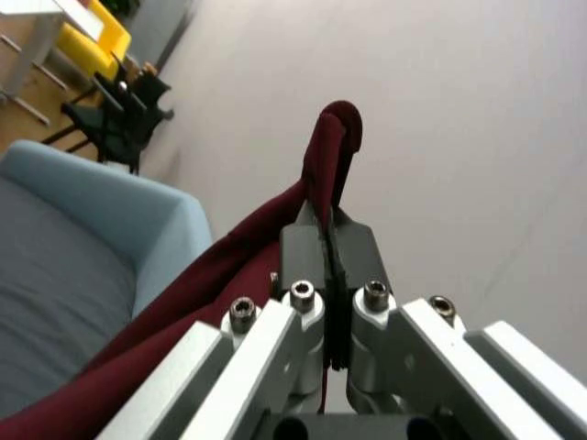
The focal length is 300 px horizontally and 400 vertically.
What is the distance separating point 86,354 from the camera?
876 mm

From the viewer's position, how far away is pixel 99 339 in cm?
94.7

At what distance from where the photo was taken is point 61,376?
30.72 inches
